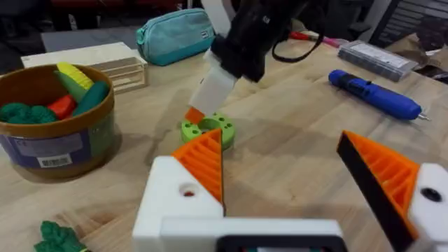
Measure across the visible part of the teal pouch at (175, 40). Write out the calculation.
True size ≈ 10.5 cm
Edge pixels: (166, 14), (182, 58)
Size in pixels = √((182 − 166)² + (58 − 14)²) = 47 px
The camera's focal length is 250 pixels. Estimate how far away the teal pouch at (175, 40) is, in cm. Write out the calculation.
Distance from the camera = focal length × true size / size in pixels = 250 × 10.5 / 47 = 55.9 cm
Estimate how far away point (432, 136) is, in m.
0.519
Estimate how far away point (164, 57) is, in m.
0.591
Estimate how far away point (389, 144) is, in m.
0.479
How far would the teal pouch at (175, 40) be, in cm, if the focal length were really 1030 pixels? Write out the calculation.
Distance from the camera = focal length × true size / size in pixels = 1030 × 10.5 / 47 = 230.1 cm
